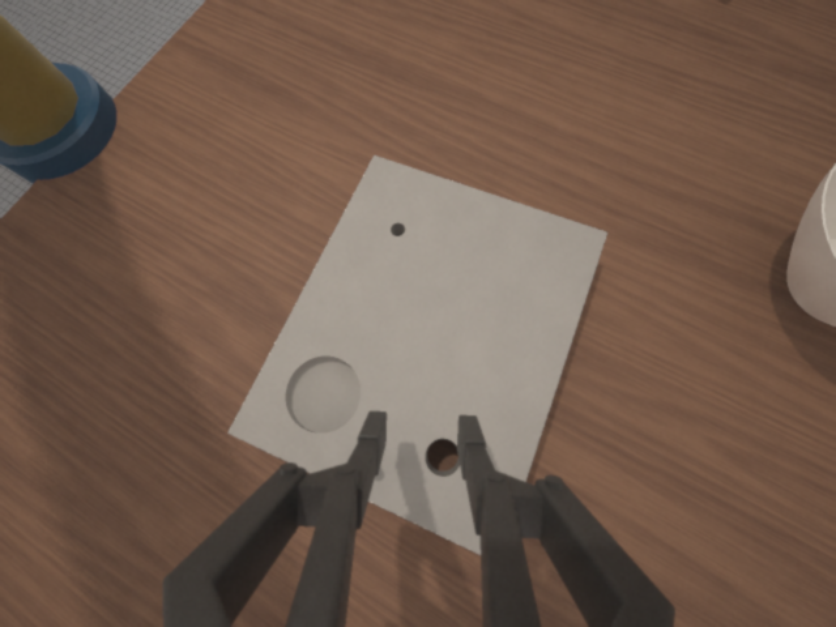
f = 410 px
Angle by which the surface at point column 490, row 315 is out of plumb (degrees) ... 90 degrees
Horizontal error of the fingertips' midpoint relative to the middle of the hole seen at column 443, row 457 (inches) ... 0.6 inches
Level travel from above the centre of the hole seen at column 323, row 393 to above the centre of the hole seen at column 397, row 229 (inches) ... 3.9 inches
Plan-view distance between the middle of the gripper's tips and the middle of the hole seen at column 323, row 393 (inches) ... 2.2 inches
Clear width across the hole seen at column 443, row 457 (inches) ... 0.7 inches
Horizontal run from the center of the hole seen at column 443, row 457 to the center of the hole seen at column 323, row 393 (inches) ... 2.7 inches
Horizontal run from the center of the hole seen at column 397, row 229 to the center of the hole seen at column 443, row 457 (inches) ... 4.9 inches
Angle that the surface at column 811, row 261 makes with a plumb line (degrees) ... 24 degrees
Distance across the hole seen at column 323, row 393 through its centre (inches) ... 1.5 inches
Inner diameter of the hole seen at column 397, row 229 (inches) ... 0.3 inches
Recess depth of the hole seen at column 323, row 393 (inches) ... 0.3 inches
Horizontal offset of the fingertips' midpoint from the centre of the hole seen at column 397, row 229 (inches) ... 4.4 inches
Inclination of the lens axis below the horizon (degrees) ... 73 degrees
